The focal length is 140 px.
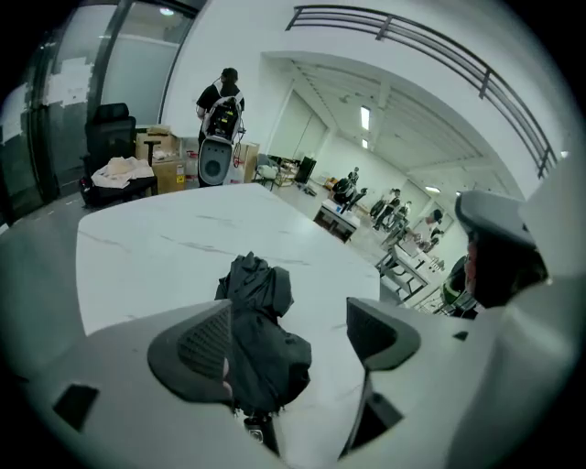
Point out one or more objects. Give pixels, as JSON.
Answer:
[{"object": "folded black umbrella", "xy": [261, 340]}]

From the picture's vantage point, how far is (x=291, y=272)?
0.317m

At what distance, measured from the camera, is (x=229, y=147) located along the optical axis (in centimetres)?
115.7

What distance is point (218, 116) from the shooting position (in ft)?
3.081

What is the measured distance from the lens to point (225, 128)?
3.420 ft
